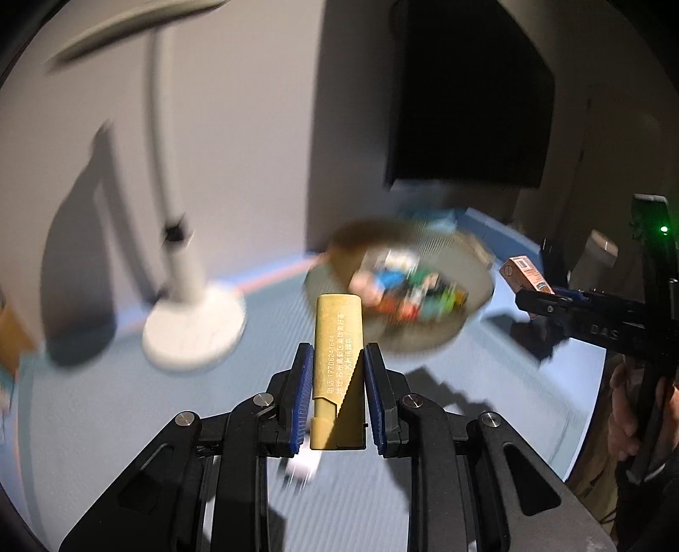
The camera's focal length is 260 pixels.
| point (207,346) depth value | 28.6 cm |
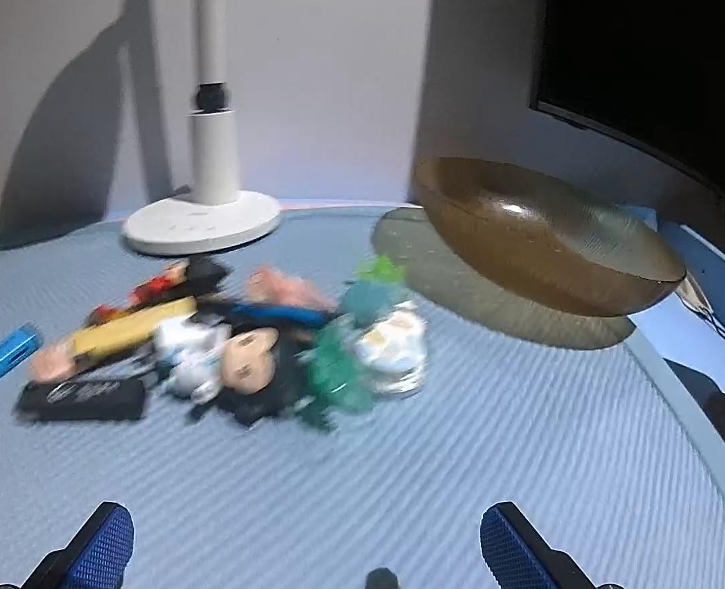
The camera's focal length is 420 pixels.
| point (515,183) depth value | 46.4 cm |
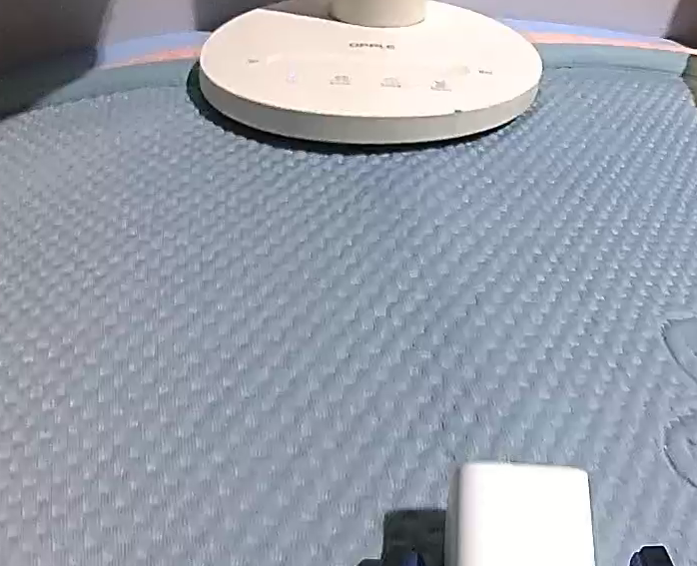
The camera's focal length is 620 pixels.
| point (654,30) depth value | 38.7 cm |
